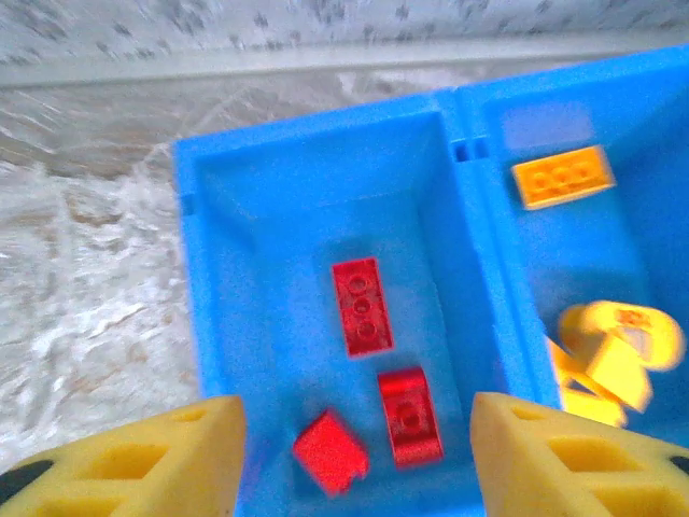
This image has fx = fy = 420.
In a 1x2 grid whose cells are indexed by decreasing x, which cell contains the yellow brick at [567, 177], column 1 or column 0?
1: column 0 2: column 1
1
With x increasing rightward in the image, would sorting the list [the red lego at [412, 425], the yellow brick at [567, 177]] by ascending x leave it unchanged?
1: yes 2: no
1
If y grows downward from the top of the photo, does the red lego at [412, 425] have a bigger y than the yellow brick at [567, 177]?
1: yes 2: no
1
